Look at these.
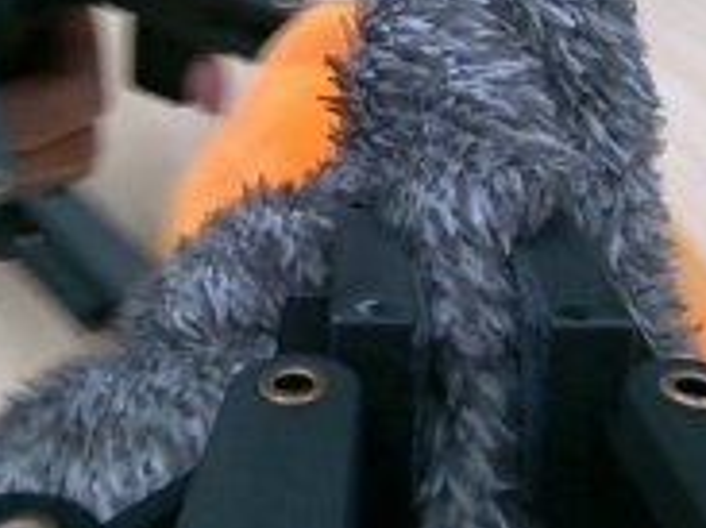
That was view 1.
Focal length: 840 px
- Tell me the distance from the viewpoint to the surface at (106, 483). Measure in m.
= 0.083
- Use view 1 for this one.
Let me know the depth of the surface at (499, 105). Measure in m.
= 0.086
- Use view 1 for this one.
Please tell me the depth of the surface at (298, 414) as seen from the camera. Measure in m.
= 0.066
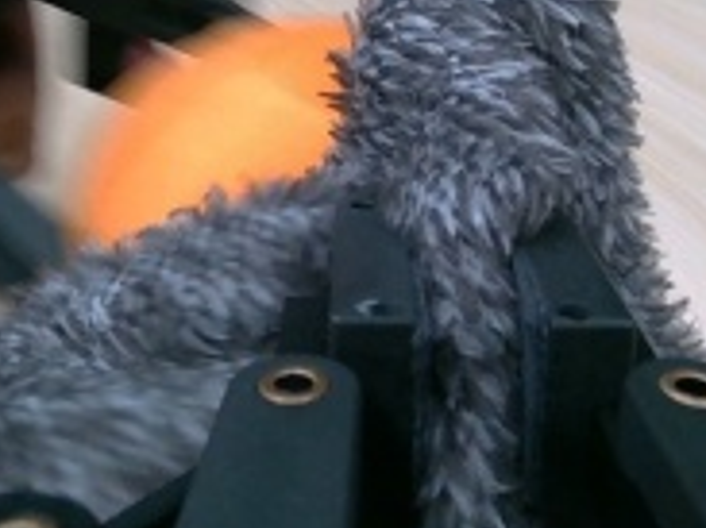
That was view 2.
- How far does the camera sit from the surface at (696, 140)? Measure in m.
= 0.308
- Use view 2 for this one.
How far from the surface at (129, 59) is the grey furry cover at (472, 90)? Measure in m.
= 0.150
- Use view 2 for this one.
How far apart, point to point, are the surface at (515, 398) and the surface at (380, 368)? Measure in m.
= 0.016
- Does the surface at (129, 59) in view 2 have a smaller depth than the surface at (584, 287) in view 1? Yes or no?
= No
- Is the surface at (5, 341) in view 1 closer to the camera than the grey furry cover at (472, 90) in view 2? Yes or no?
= No
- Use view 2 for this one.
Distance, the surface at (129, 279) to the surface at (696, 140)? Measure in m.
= 0.268
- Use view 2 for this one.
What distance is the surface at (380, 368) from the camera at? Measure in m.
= 0.075
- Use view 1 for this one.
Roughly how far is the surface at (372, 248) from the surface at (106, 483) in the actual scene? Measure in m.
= 0.034
